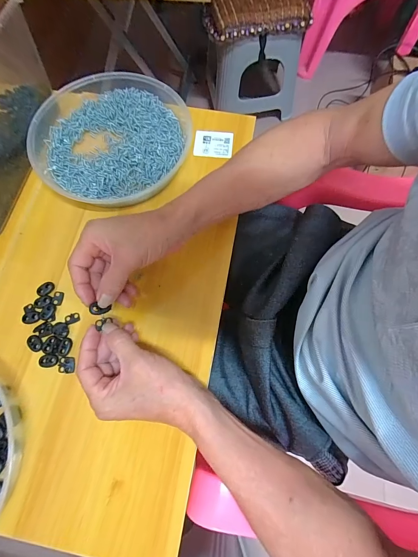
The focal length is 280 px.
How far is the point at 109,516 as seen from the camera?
0.924ft

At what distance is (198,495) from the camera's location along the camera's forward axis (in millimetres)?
301

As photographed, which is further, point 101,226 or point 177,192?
point 177,192

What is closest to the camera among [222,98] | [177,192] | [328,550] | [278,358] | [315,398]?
[328,550]

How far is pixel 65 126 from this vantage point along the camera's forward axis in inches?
16.91

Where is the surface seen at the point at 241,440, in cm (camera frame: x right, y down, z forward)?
(3.1, 15.5, 26.6)

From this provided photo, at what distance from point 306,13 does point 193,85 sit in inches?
21.77

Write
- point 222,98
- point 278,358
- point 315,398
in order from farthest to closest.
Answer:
1. point 222,98
2. point 278,358
3. point 315,398

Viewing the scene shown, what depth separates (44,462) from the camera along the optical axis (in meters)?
0.302

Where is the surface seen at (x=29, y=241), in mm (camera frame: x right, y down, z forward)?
(-241, -49, 374)

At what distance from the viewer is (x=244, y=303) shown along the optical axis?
1.306 ft

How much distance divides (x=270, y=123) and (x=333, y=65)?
414 mm

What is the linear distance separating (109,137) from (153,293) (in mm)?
265

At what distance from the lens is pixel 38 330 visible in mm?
343

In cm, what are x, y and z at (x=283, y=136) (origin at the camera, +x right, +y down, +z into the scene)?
(9.0, -17.0, 33.2)

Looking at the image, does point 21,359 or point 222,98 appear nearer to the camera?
point 21,359

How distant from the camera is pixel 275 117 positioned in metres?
1.069

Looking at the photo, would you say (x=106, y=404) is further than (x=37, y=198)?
No

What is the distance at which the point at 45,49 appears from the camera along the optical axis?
791mm

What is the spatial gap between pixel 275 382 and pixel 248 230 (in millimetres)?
225

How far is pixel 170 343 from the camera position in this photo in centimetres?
34.3

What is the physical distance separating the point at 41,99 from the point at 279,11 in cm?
77.1

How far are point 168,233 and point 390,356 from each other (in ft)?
0.777
